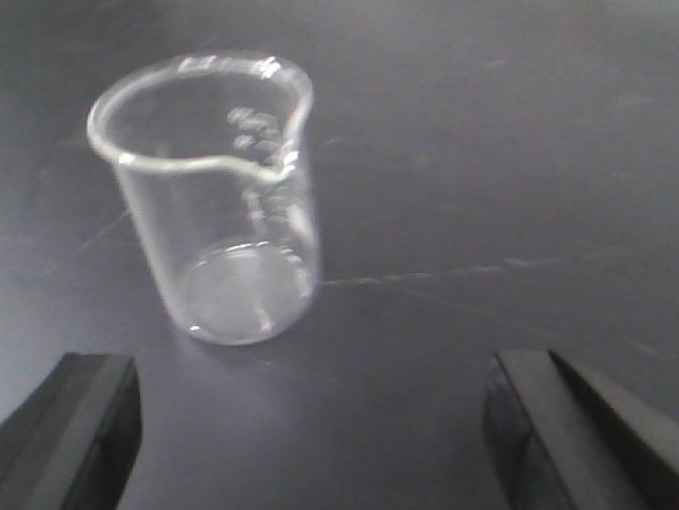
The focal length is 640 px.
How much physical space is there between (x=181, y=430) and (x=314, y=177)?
0.12 metres

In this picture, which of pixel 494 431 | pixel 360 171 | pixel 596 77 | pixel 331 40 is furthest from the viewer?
pixel 331 40

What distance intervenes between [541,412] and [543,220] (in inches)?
5.56

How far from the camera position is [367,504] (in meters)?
0.16

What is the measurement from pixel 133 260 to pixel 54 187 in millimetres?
64

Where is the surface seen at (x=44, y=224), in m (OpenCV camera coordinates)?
(-0.113, -0.012, 0.242)

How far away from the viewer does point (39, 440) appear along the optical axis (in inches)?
3.35

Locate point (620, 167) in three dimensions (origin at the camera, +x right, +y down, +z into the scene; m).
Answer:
(0.105, -0.033, 0.246)

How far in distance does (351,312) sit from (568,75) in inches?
6.83

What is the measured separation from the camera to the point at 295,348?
0.630 feet

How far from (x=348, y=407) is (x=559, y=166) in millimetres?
132

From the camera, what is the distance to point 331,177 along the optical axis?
0.25 metres

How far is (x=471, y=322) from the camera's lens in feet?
0.64

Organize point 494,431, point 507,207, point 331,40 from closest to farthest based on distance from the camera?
point 494,431
point 507,207
point 331,40

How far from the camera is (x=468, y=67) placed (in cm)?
31.0

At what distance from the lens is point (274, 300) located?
0.643 feet

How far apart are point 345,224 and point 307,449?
8.8 centimetres

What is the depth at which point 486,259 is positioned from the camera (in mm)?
214

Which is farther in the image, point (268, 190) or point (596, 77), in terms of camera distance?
point (596, 77)

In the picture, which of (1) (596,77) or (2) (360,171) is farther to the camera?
(1) (596,77)

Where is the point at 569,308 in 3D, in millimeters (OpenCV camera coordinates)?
(69, 16, 197)

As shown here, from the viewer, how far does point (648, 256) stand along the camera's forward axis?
0.21 meters

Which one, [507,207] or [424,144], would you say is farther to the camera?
[424,144]
